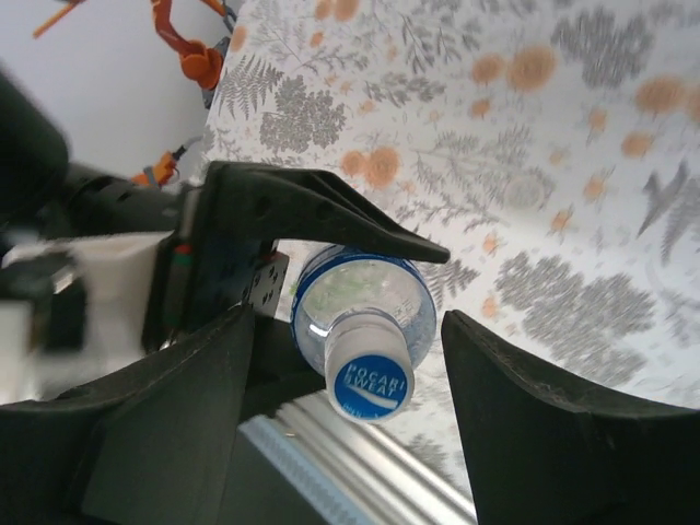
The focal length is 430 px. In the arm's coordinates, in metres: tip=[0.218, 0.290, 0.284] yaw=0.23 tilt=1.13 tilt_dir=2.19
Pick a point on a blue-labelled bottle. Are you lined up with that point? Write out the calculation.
Blue-labelled bottle: pixel (361, 301)
Spot straight below the gripper: (374, 316)
Gap right in the image ~ -0.012 m
Gap up in the image ~ 0.006 m
Image right, in the arm's axes = (cos(yaw), sin(yaw)) = (cos(0.23), sin(0.23)) = (0.974, 0.228)
Image up, in the arm's axes = (-sin(yaw), cos(yaw)) = (-0.228, 0.974)
Move = gap right * image right + gap up * image up = -0.012 * (0.974, 0.228) + 0.006 * (-0.228, 0.974) = (-0.013, 0.003) m
Target = tip + move = (0.218, 0.290) + (-0.013, 0.003) = (0.205, 0.293) m
Distance to move = sqrt((-0.013)**2 + 0.003**2) = 0.013 m
Lined up (within 0.02 m)? 0.013 < 0.02, so yes
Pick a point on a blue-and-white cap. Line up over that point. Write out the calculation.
Blue-and-white cap: pixel (370, 381)
Spot straight below the gripper: (374, 316)
Gap right in the image ~ 0.011 m
Gap up in the image ~ -0.021 m
Image right, in the arm's axes = (cos(yaw), sin(yaw)) = (cos(0.23), sin(0.23)) = (0.974, 0.228)
Image up, in the arm's axes = (-sin(yaw), cos(yaw)) = (-0.228, 0.974)
Move = gap right * image right + gap up * image up = 0.011 * (0.974, 0.228) + (-0.021) * (-0.228, 0.974) = (0.016, -0.018) m
Target = tip + move = (0.218, 0.290) + (0.016, -0.018) = (0.234, 0.272) m
Distance to move = sqrt(0.016**2 + (-0.018)**2) = 0.024 m
Lined up to begin with (within 0.02 m)? 0.024 >= 0.02, so no
